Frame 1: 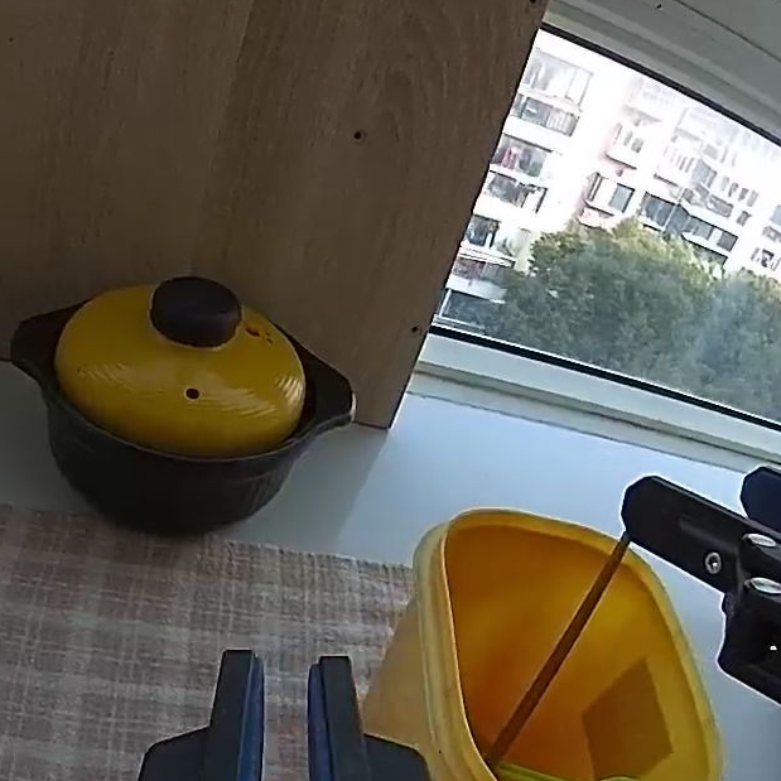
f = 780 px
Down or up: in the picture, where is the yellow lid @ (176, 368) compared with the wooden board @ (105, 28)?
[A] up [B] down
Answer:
B
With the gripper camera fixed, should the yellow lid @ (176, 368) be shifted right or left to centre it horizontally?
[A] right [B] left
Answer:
A
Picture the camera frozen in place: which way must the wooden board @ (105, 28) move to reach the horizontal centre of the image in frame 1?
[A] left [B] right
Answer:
B
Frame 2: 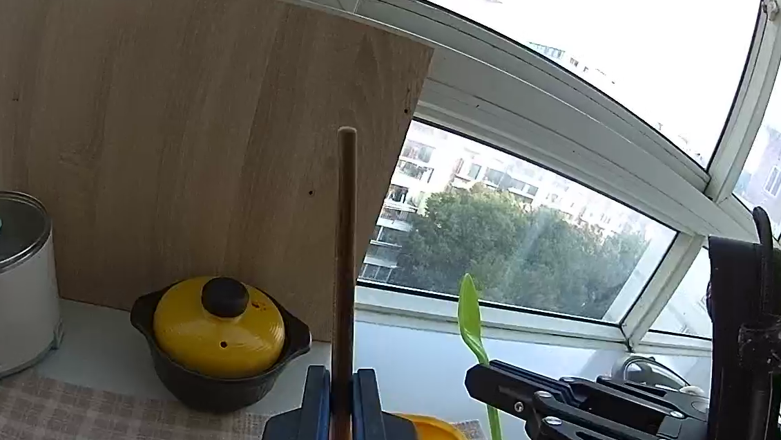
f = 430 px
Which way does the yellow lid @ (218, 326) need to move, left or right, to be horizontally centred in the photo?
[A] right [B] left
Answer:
A
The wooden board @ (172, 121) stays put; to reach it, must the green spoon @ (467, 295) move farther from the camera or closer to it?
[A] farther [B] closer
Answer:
A
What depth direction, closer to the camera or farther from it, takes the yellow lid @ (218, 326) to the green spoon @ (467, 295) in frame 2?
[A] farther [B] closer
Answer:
B
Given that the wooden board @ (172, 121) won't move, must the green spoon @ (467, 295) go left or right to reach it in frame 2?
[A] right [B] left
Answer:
B
